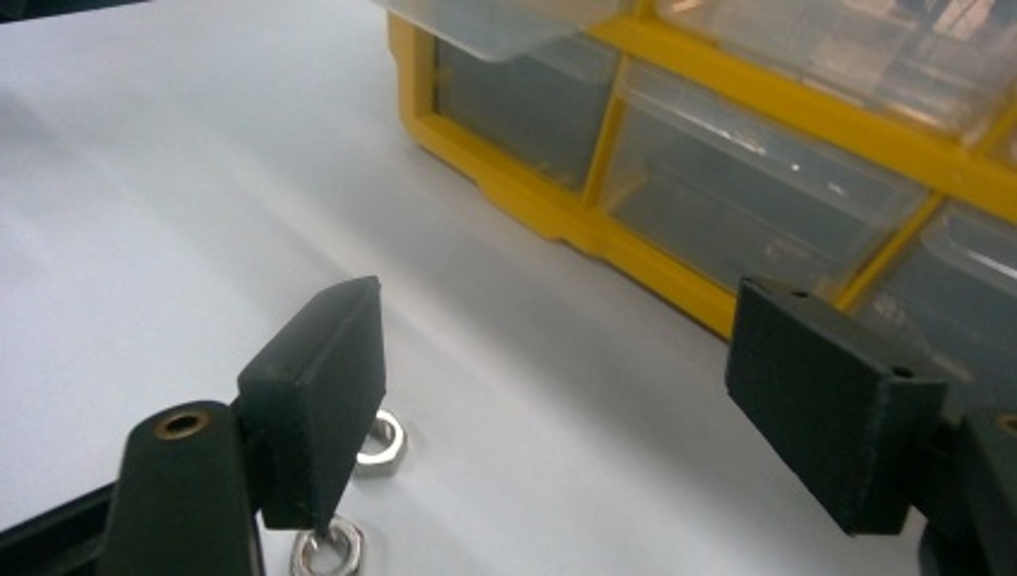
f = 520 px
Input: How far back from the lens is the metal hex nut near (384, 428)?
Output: 0.197 meters.
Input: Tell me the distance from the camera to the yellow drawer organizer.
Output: 0.173 meters.
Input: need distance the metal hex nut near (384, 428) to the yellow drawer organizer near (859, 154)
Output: 0.192 meters.
